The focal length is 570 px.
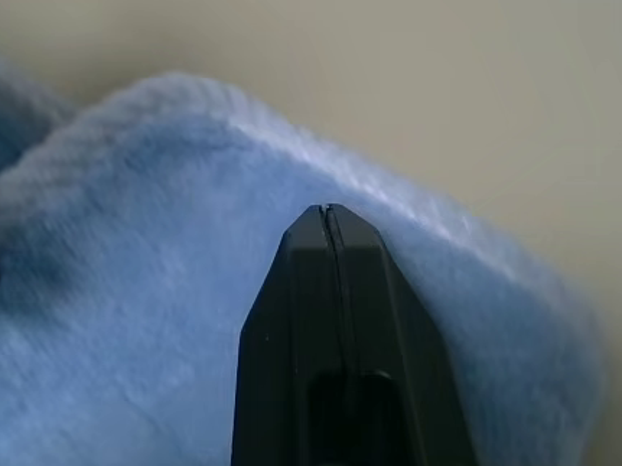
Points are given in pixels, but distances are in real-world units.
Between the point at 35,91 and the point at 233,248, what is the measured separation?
0.069 metres

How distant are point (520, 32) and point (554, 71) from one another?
0.053 feet

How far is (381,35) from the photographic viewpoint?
172mm

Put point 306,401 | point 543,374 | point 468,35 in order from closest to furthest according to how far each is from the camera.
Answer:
point 306,401 → point 543,374 → point 468,35

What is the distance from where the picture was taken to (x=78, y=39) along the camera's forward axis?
16.6 cm

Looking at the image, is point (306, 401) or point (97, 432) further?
point (97, 432)

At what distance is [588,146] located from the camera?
0.549ft

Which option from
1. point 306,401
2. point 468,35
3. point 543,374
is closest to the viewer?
point 306,401

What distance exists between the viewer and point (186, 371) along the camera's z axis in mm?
130

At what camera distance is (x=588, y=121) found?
0.169m

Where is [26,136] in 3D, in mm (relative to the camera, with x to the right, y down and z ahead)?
(-73, -25, 140)

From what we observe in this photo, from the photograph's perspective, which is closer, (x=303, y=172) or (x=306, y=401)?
(x=306, y=401)

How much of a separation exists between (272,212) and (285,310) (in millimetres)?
42

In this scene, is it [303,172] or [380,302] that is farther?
[303,172]

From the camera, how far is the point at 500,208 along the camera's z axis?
0.162 metres

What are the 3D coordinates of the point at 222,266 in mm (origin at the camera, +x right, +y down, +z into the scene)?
(-21, 8, 134)

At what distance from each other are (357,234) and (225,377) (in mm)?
46

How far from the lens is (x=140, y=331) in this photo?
5.13 inches

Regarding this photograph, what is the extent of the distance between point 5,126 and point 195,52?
58mm

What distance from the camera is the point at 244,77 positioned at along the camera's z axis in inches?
6.56

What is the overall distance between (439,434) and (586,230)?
4.19 inches

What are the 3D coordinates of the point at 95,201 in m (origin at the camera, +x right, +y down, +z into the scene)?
(-0.051, -0.008, 0.132)

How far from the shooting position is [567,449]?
124mm
